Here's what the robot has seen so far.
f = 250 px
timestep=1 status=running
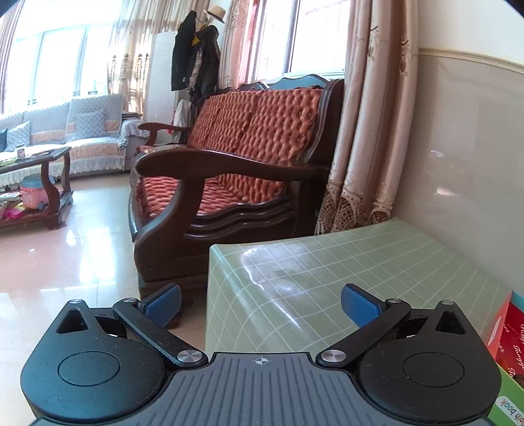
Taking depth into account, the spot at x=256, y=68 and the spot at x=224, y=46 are 40 centimeters apart.
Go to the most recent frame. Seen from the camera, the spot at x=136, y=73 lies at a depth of 231 centimeters.
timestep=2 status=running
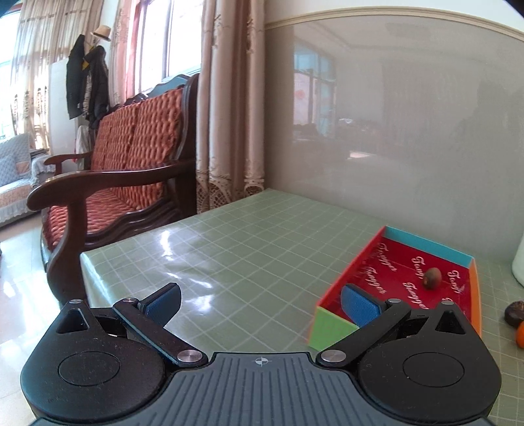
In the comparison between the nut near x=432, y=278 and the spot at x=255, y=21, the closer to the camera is the nut near x=432, y=278.
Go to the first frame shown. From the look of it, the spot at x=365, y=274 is 34 centimeters from the camera.
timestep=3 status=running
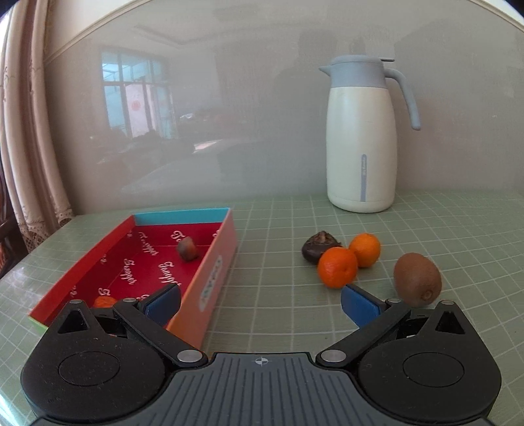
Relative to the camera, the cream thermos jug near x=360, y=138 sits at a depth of 33 centimeters.
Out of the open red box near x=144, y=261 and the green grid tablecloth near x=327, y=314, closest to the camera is the green grid tablecloth.
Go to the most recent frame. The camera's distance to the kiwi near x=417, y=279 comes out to 18 centimeters.
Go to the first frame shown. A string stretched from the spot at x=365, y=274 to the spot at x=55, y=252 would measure 128 centimeters.
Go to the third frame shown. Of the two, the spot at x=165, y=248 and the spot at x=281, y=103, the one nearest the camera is the spot at x=165, y=248.
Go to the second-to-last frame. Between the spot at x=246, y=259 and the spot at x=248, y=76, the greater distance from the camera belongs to the spot at x=248, y=76.
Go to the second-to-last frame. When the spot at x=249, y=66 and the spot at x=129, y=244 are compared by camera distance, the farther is the spot at x=249, y=66.
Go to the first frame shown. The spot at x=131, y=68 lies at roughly 225 centimeters from the camera.
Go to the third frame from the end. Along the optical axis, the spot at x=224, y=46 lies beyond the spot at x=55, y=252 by 67 centimeters.
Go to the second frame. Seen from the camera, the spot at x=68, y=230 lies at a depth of 51 centimeters.
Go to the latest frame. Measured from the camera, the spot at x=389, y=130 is 33 centimeters away.
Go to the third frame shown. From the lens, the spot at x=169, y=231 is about 34 centimeters away.
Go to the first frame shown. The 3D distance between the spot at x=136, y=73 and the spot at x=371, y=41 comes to 299 centimeters.
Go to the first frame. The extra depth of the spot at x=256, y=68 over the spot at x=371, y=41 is 104 centimeters.
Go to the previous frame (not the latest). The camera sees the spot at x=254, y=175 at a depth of 70 centimeters.
